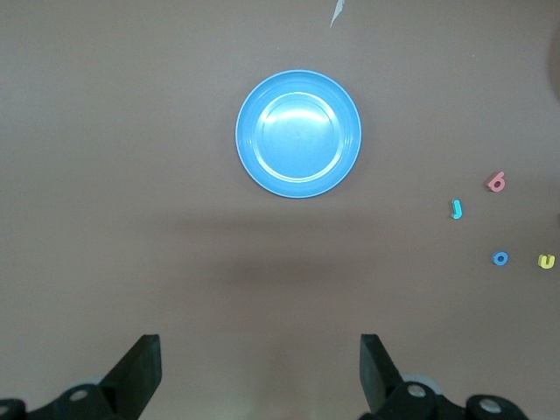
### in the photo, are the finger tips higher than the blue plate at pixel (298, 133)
no

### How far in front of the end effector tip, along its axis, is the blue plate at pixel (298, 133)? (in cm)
40.1

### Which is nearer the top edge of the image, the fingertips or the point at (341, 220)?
the point at (341, 220)

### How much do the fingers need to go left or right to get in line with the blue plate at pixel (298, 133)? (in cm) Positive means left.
-3.6

